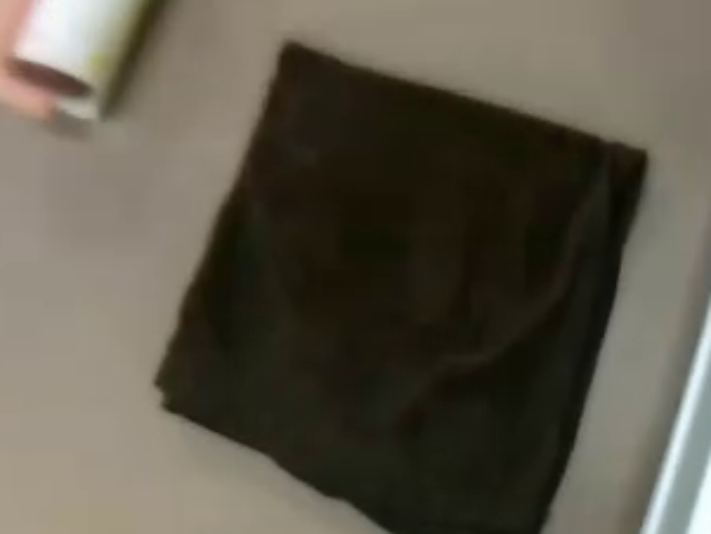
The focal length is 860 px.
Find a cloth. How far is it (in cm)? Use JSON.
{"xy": [407, 289], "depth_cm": 32.5}
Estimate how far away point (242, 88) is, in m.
0.365
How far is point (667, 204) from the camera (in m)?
0.322
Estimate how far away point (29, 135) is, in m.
0.384
